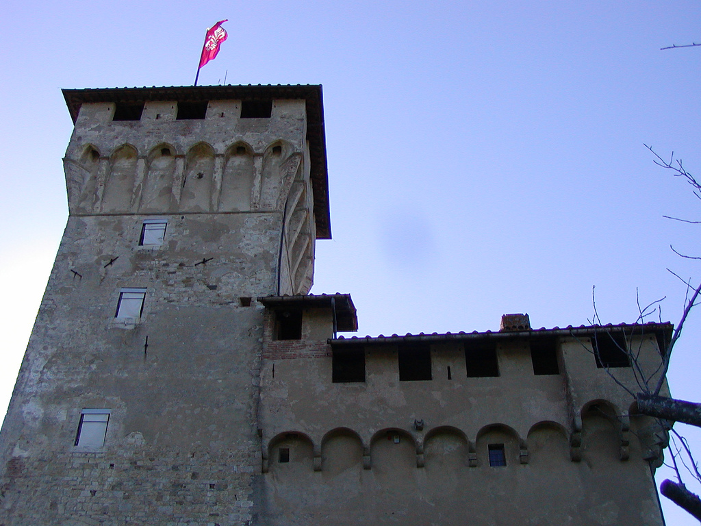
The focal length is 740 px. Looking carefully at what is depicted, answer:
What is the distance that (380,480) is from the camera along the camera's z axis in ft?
54.1

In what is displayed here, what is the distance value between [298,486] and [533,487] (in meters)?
5.18

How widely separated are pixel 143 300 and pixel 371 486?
7997 mm

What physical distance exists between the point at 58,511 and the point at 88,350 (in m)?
4.16

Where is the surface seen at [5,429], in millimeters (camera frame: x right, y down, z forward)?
(-8262, 3971, 17625)

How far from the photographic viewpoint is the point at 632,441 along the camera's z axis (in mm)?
16453

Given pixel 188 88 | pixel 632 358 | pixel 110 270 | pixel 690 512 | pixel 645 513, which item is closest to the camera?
pixel 690 512

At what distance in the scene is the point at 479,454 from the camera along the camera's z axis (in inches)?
657

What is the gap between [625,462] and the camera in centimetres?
1623

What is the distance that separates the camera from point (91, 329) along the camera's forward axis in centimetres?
1927

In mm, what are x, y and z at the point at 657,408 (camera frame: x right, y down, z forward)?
(3588, 1700, 8609)

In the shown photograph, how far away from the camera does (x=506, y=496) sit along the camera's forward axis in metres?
16.0

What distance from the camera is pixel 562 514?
15641 millimetres

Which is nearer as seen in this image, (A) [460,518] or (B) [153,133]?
(A) [460,518]

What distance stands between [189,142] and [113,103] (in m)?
3.63

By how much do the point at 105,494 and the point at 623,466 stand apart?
11501 mm

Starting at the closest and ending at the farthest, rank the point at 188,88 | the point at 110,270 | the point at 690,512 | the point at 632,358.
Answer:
the point at 690,512 → the point at 632,358 → the point at 110,270 → the point at 188,88

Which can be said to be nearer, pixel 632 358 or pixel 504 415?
pixel 632 358

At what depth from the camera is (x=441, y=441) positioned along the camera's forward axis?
55.4ft

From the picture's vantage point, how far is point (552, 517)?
15.6 meters

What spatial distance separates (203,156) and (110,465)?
10126 mm

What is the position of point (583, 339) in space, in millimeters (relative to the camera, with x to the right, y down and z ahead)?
(5556, 1820, 17562)

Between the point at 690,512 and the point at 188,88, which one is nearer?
the point at 690,512
